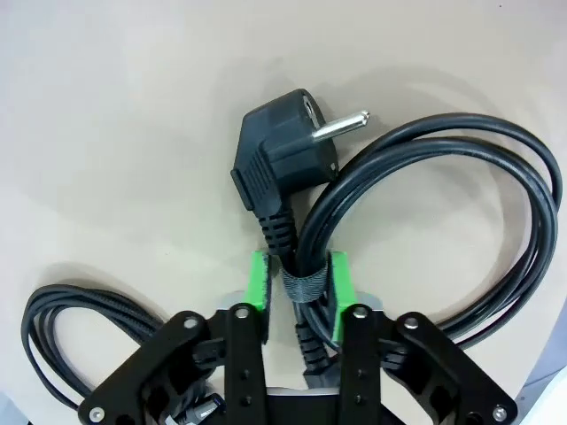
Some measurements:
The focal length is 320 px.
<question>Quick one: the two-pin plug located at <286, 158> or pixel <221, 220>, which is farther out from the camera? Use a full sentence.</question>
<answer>Between pixel <221, 220> and the two-pin plug located at <286, 158>, the object deeper in the scene is pixel <221, 220>.</answer>
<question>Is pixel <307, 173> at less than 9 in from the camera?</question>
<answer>yes</answer>
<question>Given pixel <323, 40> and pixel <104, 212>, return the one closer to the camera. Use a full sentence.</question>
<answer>In the depth comparison of pixel <323, 40> and pixel <104, 212>, the closer one is pixel <323, 40>.</answer>
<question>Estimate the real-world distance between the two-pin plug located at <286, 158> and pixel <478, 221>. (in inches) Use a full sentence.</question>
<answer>Between the two-pin plug located at <286, 158> and pixel <478, 221>, the distance is 4 in.</answer>
